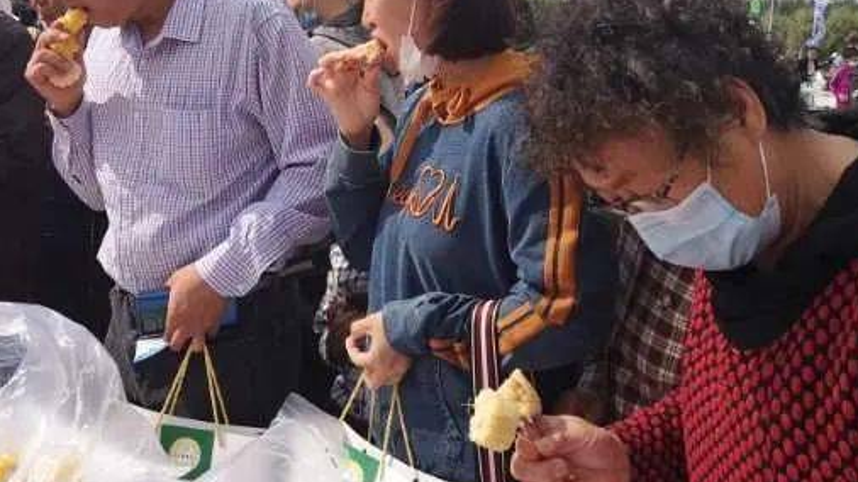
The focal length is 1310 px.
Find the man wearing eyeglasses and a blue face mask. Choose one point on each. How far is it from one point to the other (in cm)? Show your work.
Man wearing eyeglasses: pixel (178, 140), depth ≈ 203.3 cm
Blue face mask: pixel (711, 228), depth ≈ 132.7 cm
Offset in the image plane ≈ 63.0 cm
Depth offset = 203.3 - 132.7 = 70.6 cm
Distance = √(offset in the image plane² + depth offset²) = √(63.0² + 70.6²) = 94.6 cm
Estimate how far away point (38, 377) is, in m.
1.81
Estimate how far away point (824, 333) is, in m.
1.25
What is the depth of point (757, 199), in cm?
131.4
